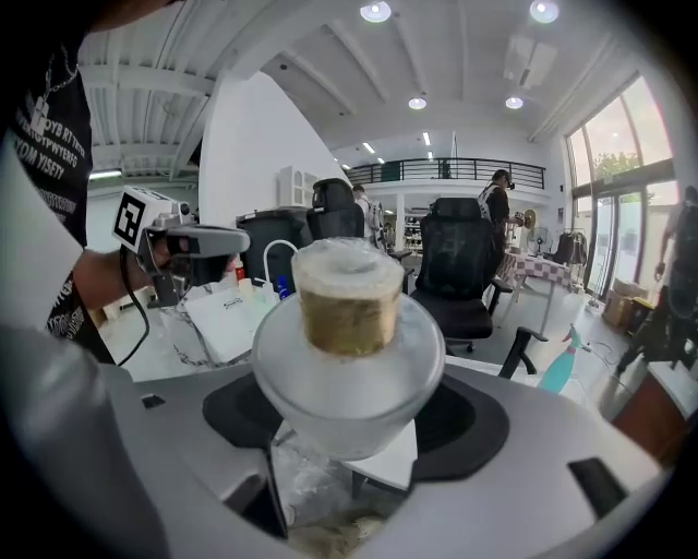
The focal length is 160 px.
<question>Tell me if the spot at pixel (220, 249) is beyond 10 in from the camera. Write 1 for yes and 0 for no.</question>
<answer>0</answer>
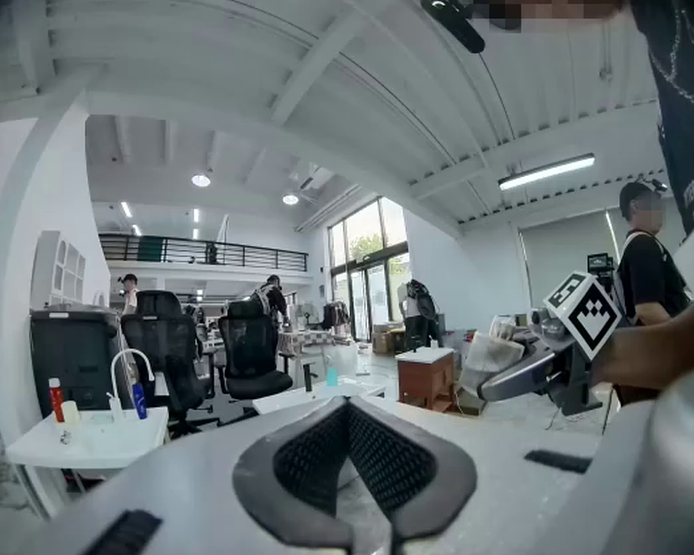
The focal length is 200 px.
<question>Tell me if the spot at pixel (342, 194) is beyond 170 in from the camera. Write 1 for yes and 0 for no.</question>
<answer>1</answer>
